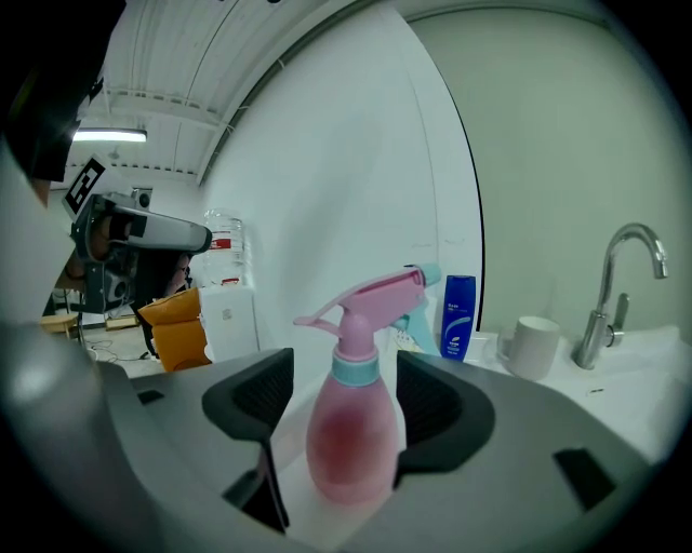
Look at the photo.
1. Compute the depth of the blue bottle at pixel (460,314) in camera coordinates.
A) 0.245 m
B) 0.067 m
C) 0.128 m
A
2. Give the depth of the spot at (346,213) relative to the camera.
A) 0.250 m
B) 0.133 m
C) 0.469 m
C
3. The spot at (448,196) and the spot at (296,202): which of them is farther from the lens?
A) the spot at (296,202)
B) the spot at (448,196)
A
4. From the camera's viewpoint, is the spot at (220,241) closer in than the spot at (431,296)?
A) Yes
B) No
B
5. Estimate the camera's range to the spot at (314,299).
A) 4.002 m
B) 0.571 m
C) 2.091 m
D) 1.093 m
B
